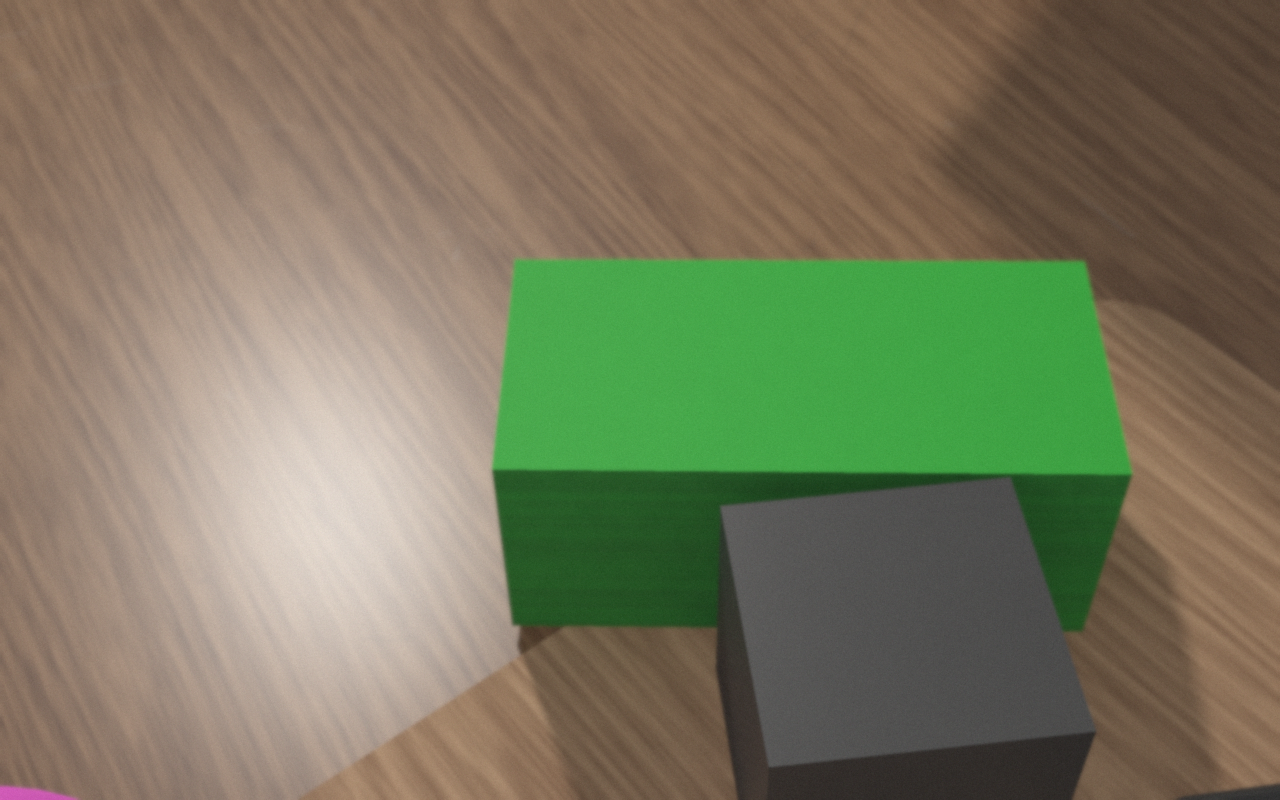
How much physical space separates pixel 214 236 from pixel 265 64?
56mm

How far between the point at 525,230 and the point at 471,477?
0.064 m

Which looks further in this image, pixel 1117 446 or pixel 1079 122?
pixel 1079 122

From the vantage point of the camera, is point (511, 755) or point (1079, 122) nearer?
point (511, 755)

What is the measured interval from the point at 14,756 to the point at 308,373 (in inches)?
3.38

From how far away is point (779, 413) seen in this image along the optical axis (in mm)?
240

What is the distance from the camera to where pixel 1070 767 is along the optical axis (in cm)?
20.8

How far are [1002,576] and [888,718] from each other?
0.027 meters

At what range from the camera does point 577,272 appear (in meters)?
0.261

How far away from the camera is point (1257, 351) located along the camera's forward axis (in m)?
0.303

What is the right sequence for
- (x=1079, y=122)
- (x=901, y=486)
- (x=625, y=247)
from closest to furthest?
1. (x=901, y=486)
2. (x=625, y=247)
3. (x=1079, y=122)

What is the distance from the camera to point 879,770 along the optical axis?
203 mm

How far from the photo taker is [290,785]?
0.247 meters

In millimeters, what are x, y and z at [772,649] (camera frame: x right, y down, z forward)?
(17, 32, 211)

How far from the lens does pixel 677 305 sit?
0.255 m

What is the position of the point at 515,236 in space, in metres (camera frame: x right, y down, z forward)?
(-0.025, -0.032, 0.328)

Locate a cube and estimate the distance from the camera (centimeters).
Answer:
(894, 650), 21.0 centimeters

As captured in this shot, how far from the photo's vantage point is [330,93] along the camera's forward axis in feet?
1.180
